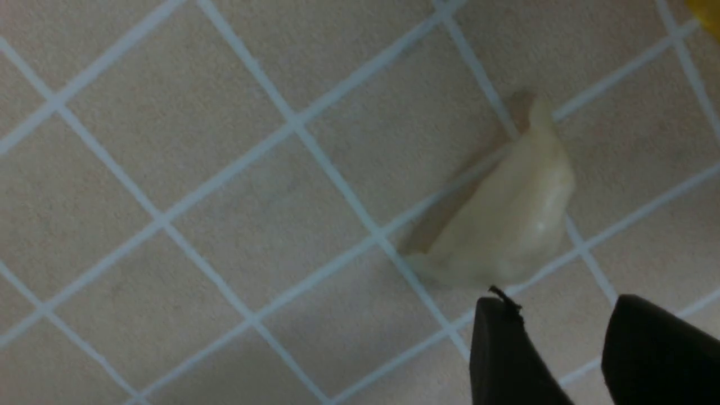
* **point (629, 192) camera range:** 15 centimetres
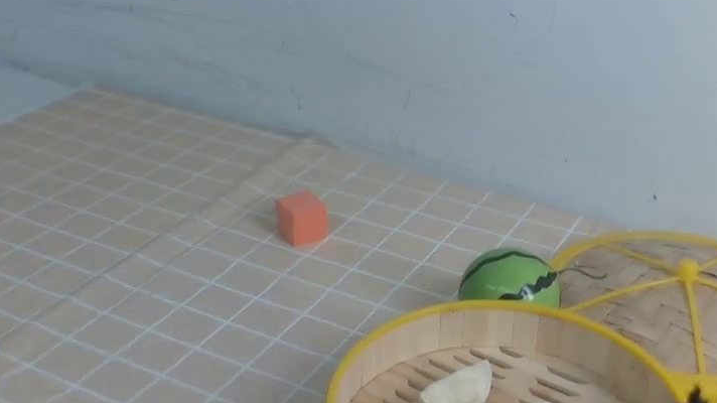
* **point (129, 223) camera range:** 92 centimetres
